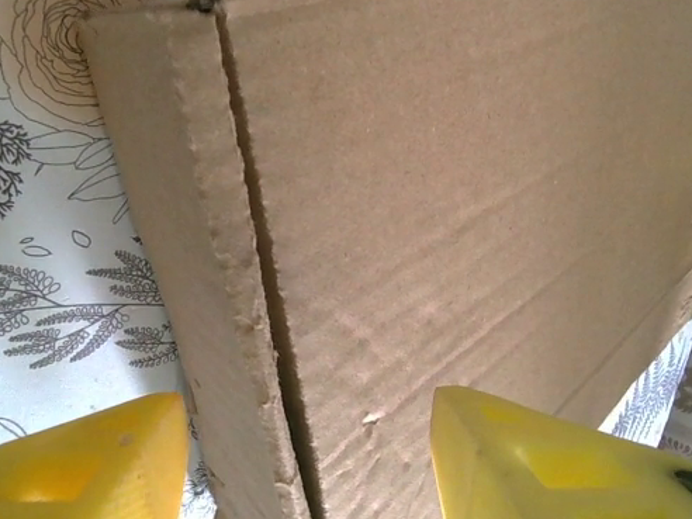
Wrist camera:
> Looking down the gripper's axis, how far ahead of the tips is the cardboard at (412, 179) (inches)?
Approx. 1.6 inches.
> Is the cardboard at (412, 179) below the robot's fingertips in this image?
No.
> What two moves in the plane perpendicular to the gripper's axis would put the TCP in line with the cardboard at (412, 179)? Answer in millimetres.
23 millimetres right, then 27 millimetres up.
